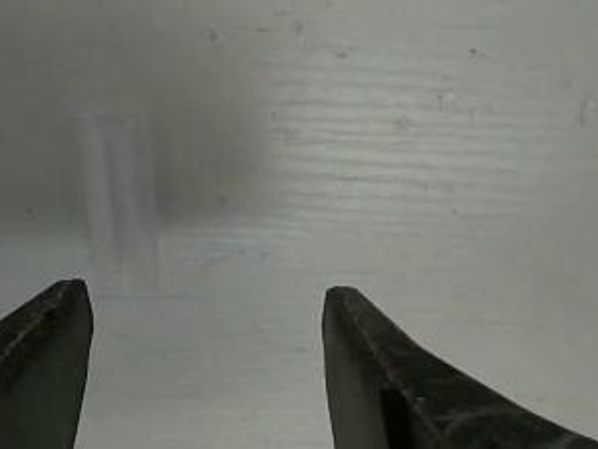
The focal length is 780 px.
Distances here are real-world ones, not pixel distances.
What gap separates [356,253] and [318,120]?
1.45 inches

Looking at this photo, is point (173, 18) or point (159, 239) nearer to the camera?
point (173, 18)

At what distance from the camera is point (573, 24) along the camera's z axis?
0.18 m

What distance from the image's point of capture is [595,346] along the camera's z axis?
22.6 centimetres

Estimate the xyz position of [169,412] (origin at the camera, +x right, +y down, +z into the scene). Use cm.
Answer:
(-3.5, 5.0, 20.8)

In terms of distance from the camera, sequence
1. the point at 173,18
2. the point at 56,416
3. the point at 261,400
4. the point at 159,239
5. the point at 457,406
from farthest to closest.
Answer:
the point at 261,400 > the point at 159,239 > the point at 173,18 > the point at 56,416 > the point at 457,406

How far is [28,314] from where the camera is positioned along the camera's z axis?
0.12 m

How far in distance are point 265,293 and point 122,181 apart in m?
0.05

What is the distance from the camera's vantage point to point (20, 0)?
157 millimetres

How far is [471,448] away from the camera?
0.245 ft

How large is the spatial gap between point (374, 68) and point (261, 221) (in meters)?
0.04

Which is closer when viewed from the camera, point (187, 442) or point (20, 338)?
point (20, 338)

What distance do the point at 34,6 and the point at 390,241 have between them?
0.331 feet

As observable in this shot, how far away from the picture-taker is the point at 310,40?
173mm

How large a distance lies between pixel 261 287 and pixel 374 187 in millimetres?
37

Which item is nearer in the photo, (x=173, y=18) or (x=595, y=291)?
(x=173, y=18)

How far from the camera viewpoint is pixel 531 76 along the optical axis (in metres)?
0.19

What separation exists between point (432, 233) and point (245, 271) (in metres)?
0.05

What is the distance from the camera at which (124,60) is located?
16.7 cm

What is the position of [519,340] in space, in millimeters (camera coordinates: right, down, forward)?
(60, 32, 220)

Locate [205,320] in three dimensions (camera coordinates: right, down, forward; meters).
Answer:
(-0.024, 0.024, 0.198)

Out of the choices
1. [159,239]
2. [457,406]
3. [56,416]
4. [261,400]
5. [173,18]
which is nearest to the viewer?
[457,406]

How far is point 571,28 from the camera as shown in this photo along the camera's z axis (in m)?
0.18
